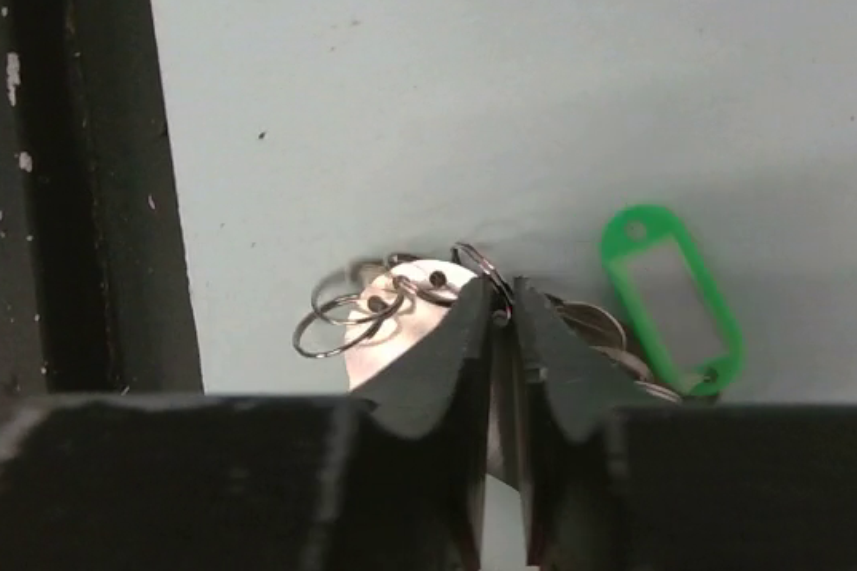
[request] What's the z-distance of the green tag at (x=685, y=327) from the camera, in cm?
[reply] 15.6
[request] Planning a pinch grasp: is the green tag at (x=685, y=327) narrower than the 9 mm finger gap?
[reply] no
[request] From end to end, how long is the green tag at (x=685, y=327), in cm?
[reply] 5.1
